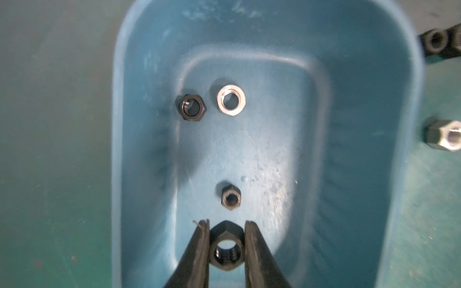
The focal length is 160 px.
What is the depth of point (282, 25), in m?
0.110
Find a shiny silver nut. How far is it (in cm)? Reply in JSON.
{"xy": [231, 196], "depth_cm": 15.2}
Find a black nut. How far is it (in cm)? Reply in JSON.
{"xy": [192, 108], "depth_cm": 14.0}
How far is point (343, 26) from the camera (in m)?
0.098
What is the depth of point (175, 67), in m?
0.136
